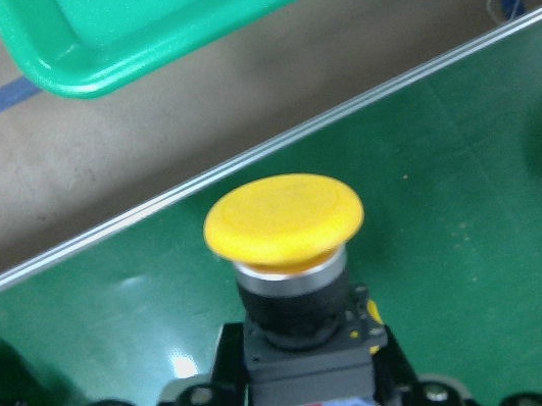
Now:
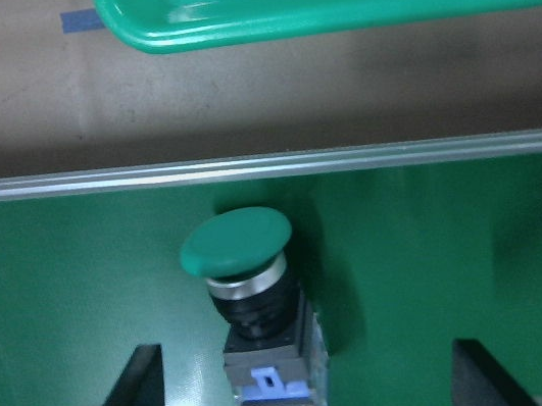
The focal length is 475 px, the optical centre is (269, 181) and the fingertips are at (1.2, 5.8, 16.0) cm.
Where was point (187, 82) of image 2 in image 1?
[137, 119]
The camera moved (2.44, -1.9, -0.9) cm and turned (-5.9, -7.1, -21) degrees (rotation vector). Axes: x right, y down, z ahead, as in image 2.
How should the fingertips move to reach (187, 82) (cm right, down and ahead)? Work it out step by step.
In image 1: (137, 119)
Lens distortion: small
Corrected for the turn = (137, 119) rotated by (5.9, 7.1, 21) degrees = (235, 38)
Disparity in x = 235 - 187 = 48 px
Pixels from centre = 235 - 269 = -34 px
Depth = (focal length * move right - pixels from centre * move ahead) / disparity = (475 * 2.44 - (-34) * (-0.9)) / 48 = (1159 - 30.6) / 48 = 1128.4 / 48 = 23.5 cm
Right of the camera = (x - centre x) * depth / focal length = (187 - 269) * 23.5 / 475 = -4.1 cm
Down from the camera = (y - centre y) * depth / focal length = (82 - 181) * 23.5 / 475 = -4.9 cm
Offset = (right, down, depth) - fingertips = (-4.1, -4.9, 23.5) - (1.2, 5.8, 16.0) = (-5.3, -10.7, 7.5) cm
Would closing now pinch that exact spot? no
